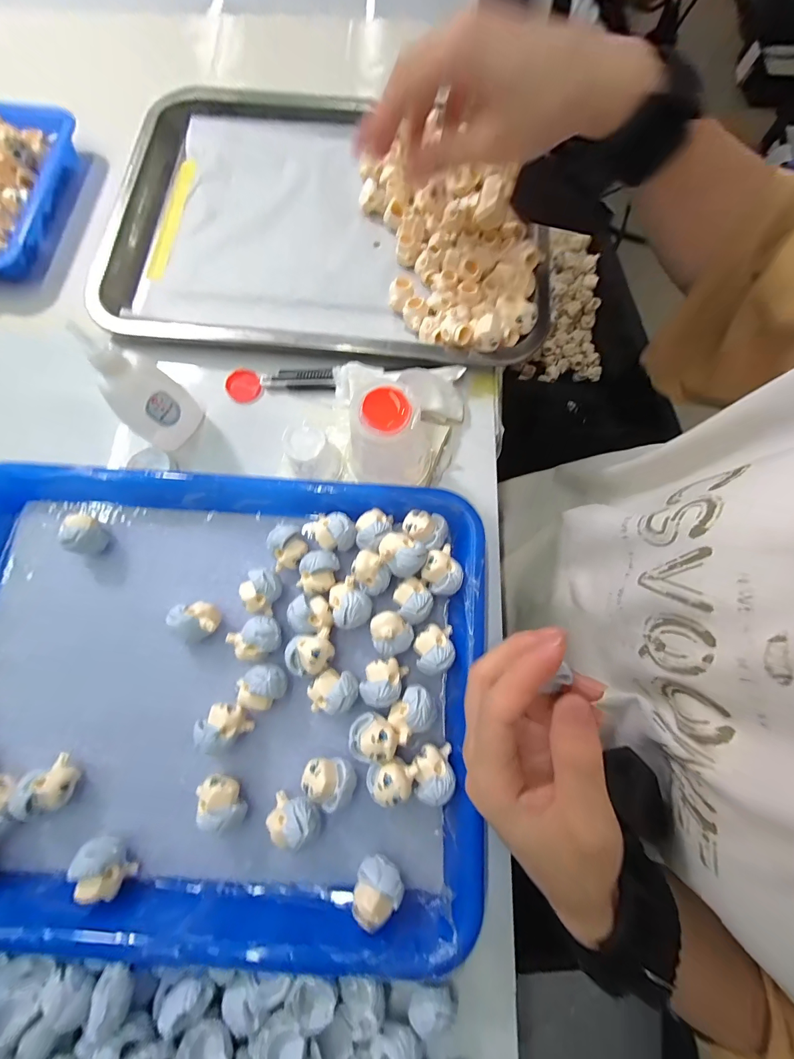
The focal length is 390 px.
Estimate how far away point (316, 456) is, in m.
0.245
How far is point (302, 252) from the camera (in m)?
0.302
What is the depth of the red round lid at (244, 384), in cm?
29.7
